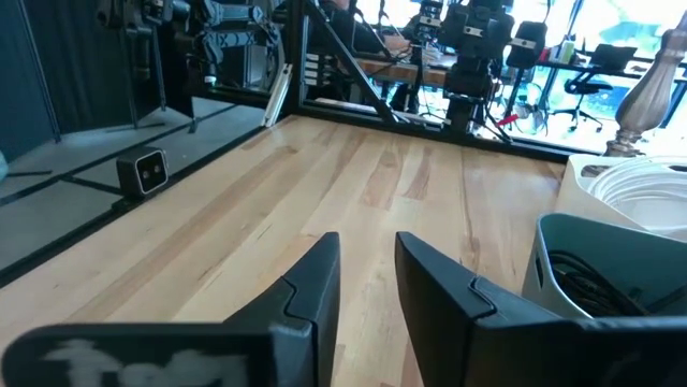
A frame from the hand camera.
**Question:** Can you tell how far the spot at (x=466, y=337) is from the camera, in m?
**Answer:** Depth: 0.062 m.

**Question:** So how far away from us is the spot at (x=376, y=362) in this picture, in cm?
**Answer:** About 25.4 cm from the camera.

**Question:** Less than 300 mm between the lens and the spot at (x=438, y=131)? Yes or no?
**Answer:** No.

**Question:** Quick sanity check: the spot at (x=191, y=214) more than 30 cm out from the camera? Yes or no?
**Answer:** Yes.

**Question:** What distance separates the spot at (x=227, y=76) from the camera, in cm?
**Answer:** About 86.4 cm from the camera.

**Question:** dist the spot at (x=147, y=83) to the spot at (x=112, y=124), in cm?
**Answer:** About 47.5 cm apart.

